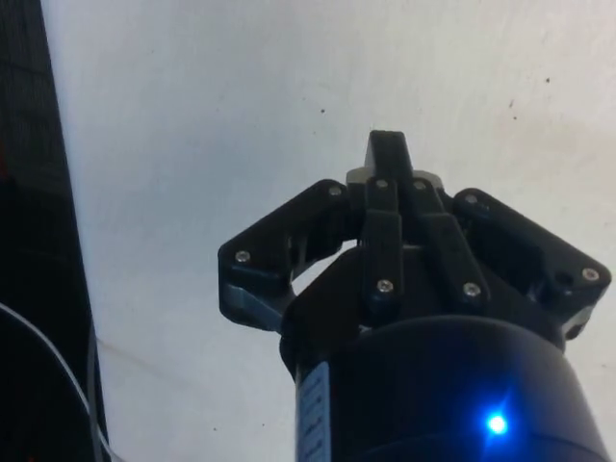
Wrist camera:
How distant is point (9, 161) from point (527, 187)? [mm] 1386 mm
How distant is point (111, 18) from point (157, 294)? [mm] 238 mm
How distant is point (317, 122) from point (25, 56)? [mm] 1122 mm
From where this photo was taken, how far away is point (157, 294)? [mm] 512 mm
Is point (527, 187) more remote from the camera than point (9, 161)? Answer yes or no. no
